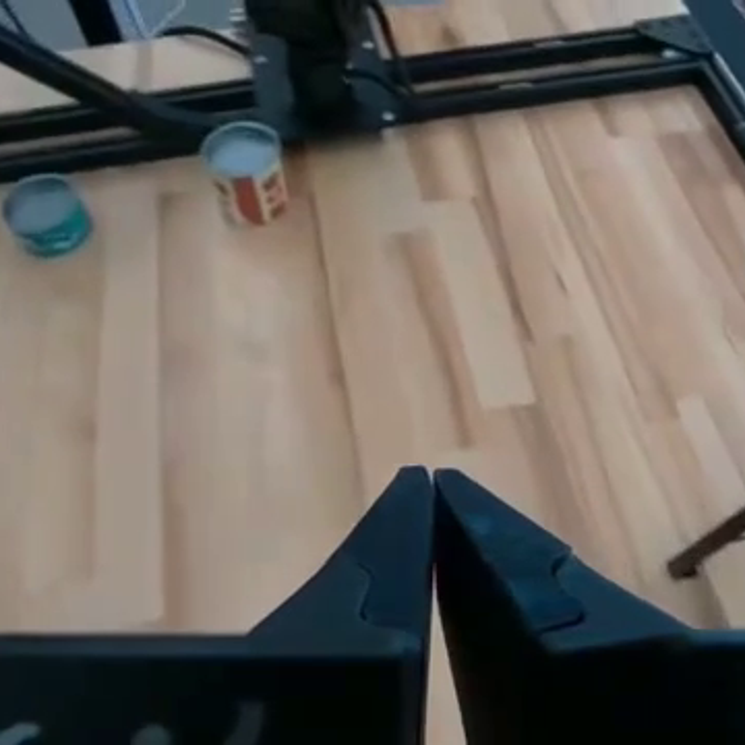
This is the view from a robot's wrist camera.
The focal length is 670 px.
the depth at the red-labelled can at (251,174)? I need it in mm.
Approximately 532 mm
How distant is the teal-topped can at (44,212) from the red-labelled can at (251,174)? I need it in mm.
Approximately 180 mm
gripper aperture needed for the teal-topped can at (44,212)? I need it in mm.
Approximately 63 mm
For this image, determine the depth of the teal-topped can at (44,212). I need it in mm.
Approximately 554 mm
